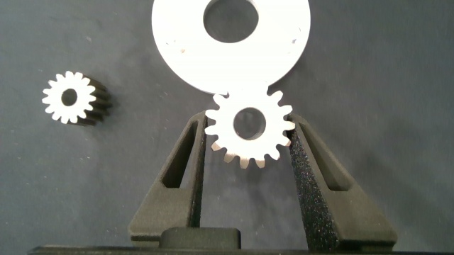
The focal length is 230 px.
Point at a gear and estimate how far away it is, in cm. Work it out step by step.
Location: (248, 149)
Opposite edges: (209, 135), (293, 122)
Size in the image = sqrt((293 - 209)^2 + (135 - 122)^2) = 85 px
Actual size: about 3.9 cm
Depth = focal length * actual size / size in the image = 230 * 3.9 / 85 = 10.6 cm
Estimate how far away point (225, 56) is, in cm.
20.0
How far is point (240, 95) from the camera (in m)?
0.106
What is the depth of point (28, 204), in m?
0.201
